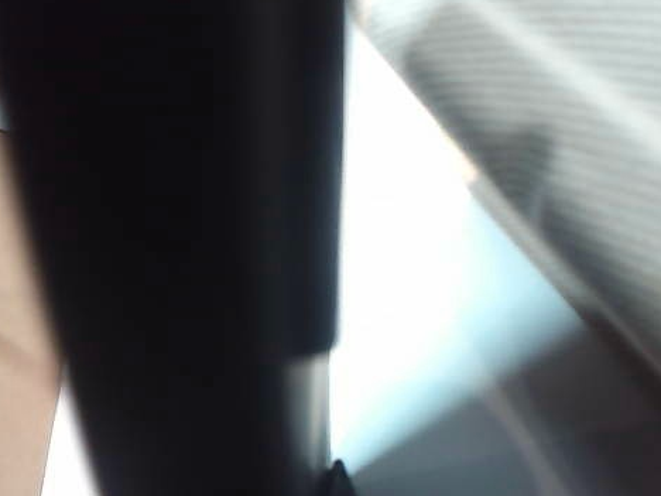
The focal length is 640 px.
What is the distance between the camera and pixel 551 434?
115mm

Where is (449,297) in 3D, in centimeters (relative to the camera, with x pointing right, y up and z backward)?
(2.6, -1.1, -13.9)

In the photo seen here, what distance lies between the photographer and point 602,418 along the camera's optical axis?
108mm

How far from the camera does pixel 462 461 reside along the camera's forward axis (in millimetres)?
128

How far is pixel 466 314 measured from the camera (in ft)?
0.440

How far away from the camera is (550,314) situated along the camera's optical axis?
4.70 inches

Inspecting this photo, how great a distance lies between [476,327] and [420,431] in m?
0.026

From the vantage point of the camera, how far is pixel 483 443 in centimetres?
12.5

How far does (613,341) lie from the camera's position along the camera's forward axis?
10.9 cm

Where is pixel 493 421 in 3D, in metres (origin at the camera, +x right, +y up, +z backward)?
(0.032, -0.034, -0.124)

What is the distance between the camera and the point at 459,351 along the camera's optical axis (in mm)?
134

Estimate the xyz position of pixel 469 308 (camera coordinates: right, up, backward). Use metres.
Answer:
(0.029, -0.013, -0.134)

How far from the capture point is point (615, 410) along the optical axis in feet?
0.350
